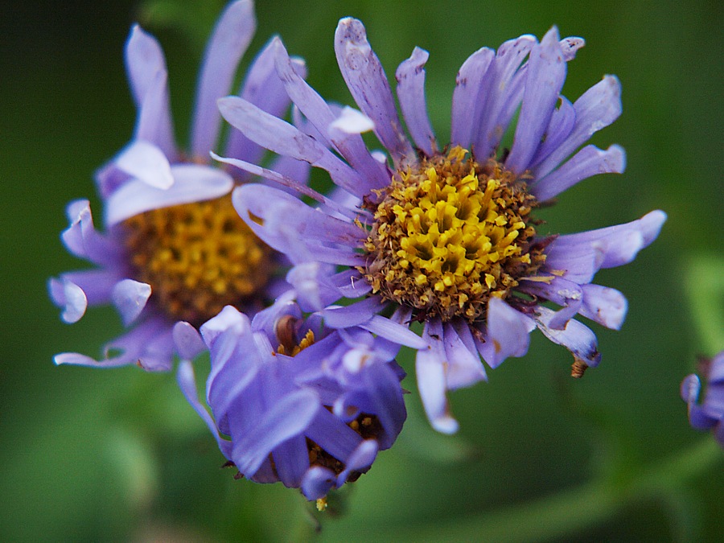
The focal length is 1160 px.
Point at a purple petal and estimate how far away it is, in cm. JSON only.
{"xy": [325, 120], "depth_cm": 8.9}
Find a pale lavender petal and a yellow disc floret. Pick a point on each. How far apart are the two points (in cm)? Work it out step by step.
Pale lavender petal: pixel (288, 141), depth ≈ 8.8 cm
Yellow disc floret: pixel (451, 236), depth ≈ 9.3 cm
Offset in the image plane ≈ 1.5 cm
Depth offset = 9.3 − 8.8 = 0.5 cm
Total distance = √(offset in the image plane² + depth offset²) = √(1.5² + 0.5²) = 1.6 cm
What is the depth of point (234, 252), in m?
0.11
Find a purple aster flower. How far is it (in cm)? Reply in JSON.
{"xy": [448, 205], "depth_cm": 9.3}
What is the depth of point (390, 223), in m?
0.09
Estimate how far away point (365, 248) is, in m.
0.09
